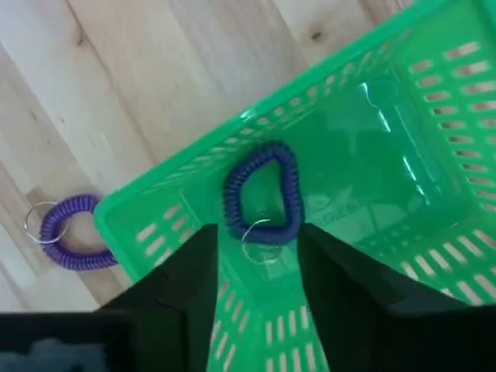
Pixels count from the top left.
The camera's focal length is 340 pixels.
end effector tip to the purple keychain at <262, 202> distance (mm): 68
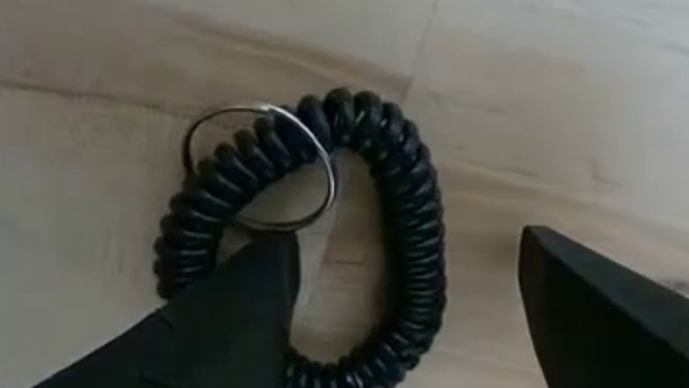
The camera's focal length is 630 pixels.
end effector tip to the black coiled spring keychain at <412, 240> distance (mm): 9
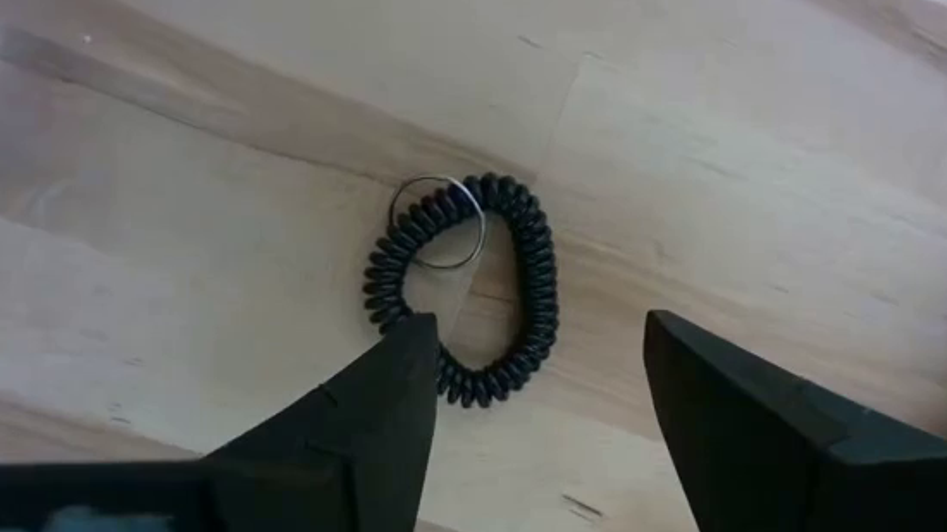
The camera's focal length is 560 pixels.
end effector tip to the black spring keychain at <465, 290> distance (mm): 41
